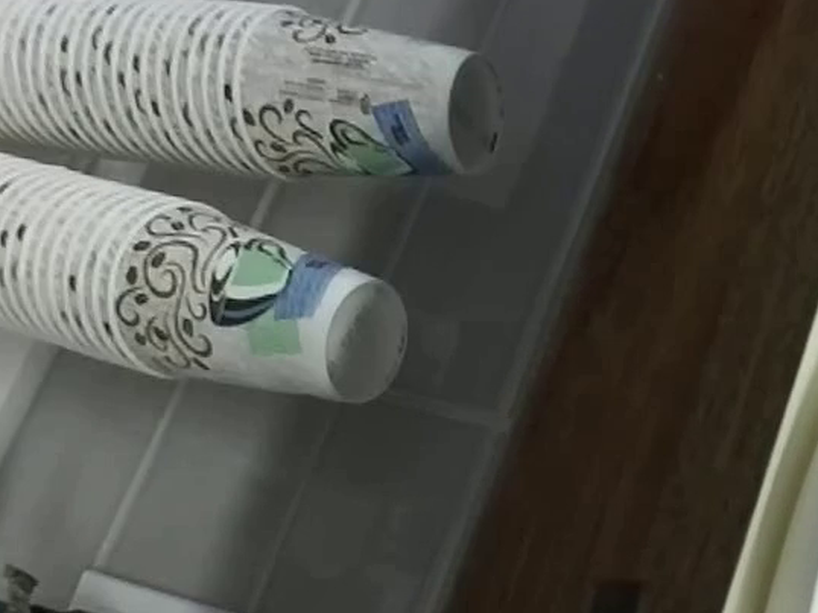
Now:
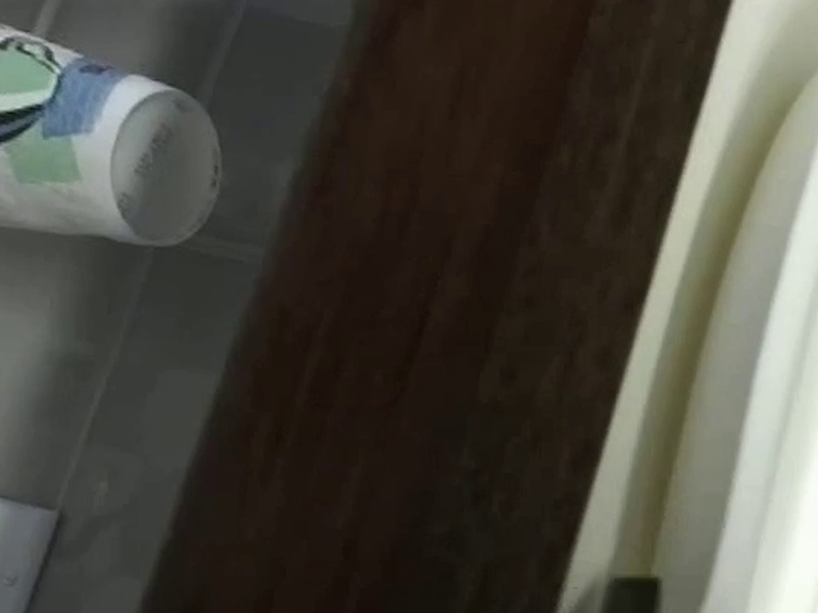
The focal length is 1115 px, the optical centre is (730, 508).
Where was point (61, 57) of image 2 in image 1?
[291, 254]
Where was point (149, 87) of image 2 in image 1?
[358, 278]
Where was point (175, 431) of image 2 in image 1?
[350, 551]
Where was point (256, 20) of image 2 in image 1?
[434, 207]
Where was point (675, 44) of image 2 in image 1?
[779, 333]
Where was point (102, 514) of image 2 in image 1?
out of view
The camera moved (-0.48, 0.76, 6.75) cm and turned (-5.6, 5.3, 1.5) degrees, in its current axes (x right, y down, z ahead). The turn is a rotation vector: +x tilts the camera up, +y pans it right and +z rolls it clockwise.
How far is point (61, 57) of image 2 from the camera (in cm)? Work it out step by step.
In image 1: (291, 254)
Lens distortion: small
Corrected for the turn = (291, 254) rotated by (5.6, -5.3, -1.5) degrees = (144, 136)
Disparity in x = 144 - 61 = 83 px
Pixels from centre = 144 - 730 = -586 px
Depth = (focal length * move right - pixels from centre * move ahead) / disparity = (1115 * (-0.48) - (-586) * 6.75) / 83 = (-535.2 - (-3955.5)) / 83 = 3420.3 / 83 = 41.2 cm
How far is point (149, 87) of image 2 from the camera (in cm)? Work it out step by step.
In image 1: (358, 278)
Lens distortion: small
Corrected for the turn = (358, 278) rotated by (5.6, -5.3, -1.5) degrees = (220, 163)
Disparity in y = 163 - 87 = 76 px
Pixels from centre = 163 - 508 = -345 px
Depth = (focal length * move down - pixels from centre * move ahead) / disparity = (1115 * 0.76 - (-345) * 6.75) / 76 = (847.4 - (-2328.75)) / 76 = 3176.15 / 76 = 41.8 cm
